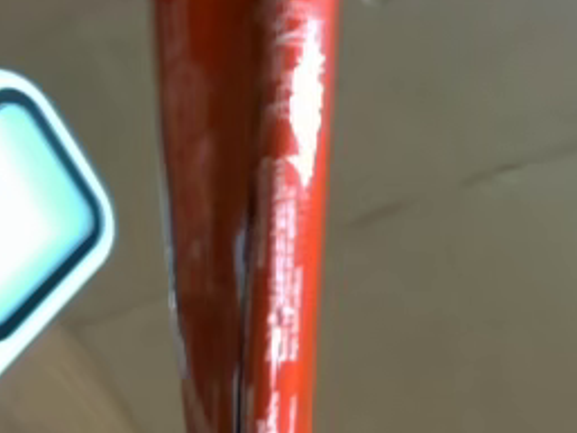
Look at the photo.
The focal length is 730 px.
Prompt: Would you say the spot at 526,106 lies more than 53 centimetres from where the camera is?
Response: Nope.

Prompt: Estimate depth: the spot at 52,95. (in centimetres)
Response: From the viewpoint of this photo, the spot at 52,95 is 35.5 centimetres away.

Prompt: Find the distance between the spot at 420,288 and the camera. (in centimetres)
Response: The spot at 420,288 sits 38.0 centimetres from the camera.

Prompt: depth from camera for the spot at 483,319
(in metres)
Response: The estimated depth of the spot at 483,319 from the camera is 0.383 metres.

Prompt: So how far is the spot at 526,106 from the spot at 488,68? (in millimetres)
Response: A straight line from the spot at 526,106 to the spot at 488,68 would be 25 millimetres long.

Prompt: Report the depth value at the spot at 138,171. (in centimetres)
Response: From where the picture was taken, the spot at 138,171 is about 36.6 centimetres away.

